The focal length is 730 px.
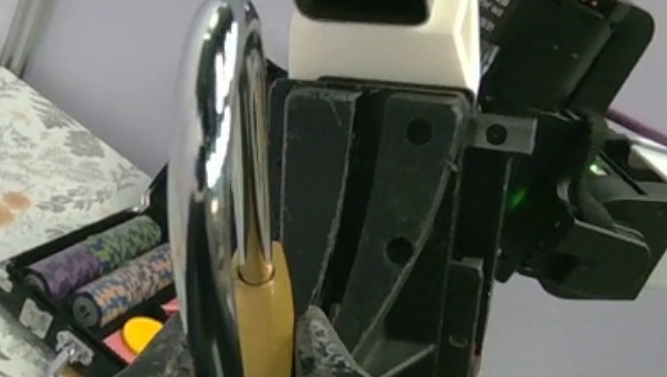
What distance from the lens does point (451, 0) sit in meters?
0.217

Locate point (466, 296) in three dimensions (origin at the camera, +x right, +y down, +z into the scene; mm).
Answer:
(40, 33, 224)

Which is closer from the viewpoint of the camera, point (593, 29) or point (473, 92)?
point (473, 92)

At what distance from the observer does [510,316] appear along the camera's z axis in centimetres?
83.8

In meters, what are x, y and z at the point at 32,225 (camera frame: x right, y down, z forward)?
(-0.305, 0.037, 0.706)

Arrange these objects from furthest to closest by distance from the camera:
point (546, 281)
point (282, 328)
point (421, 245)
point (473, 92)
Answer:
1. point (546, 281)
2. point (473, 92)
3. point (421, 245)
4. point (282, 328)

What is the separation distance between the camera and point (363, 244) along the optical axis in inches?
7.95

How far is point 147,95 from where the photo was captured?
3.037 ft

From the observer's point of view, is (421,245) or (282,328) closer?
(282,328)

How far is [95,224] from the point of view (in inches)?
27.61

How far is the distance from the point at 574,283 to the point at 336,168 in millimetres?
151

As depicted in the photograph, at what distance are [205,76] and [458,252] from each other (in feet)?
0.487

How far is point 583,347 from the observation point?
2.683ft

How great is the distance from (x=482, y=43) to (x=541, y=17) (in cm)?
2.1

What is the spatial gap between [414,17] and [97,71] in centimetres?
80.8

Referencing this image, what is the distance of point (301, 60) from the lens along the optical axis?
0.761ft

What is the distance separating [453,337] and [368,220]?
5.2 centimetres

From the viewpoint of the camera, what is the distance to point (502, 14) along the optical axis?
27.1cm

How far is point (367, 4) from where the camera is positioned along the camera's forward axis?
0.707 ft

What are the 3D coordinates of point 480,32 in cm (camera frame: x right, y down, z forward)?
(5.2, -5.6, 27.3)

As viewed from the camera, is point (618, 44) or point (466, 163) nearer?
point (466, 163)

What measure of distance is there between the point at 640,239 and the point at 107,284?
1.492 ft

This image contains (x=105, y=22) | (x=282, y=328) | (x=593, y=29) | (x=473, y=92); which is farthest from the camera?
(x=105, y=22)
